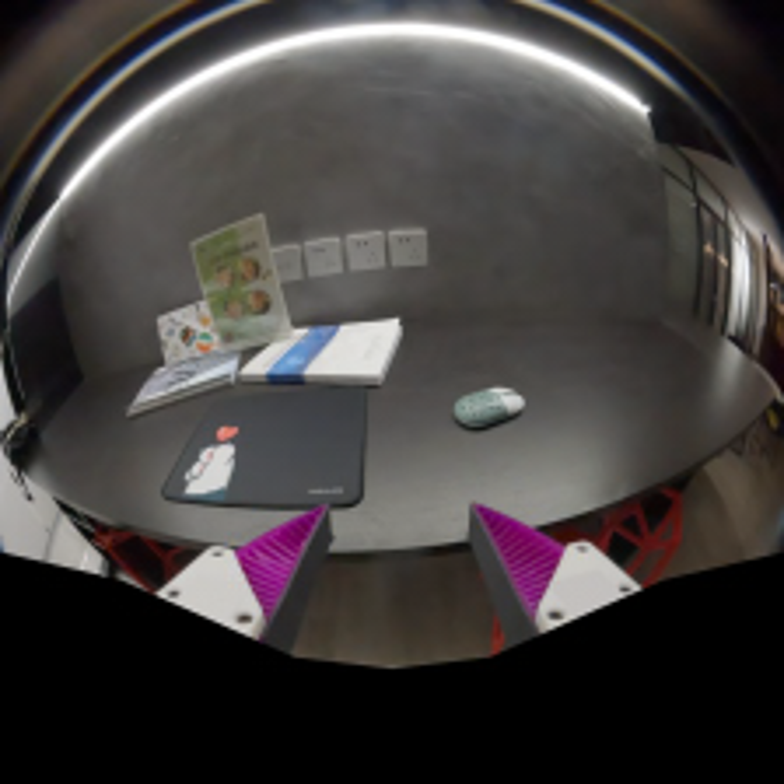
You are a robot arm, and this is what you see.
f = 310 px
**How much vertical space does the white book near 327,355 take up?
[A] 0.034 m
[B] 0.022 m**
[A] 0.034 m

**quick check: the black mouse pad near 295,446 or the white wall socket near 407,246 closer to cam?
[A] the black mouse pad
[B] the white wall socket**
[A] the black mouse pad

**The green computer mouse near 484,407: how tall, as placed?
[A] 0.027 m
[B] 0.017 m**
[A] 0.027 m

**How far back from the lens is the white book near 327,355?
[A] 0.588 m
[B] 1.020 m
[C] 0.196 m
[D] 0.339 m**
[A] 0.588 m

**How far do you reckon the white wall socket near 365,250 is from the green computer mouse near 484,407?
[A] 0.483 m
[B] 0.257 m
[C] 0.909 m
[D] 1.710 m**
[A] 0.483 m

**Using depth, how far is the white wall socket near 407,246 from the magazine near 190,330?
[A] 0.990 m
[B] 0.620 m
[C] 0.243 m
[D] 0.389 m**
[B] 0.620 m

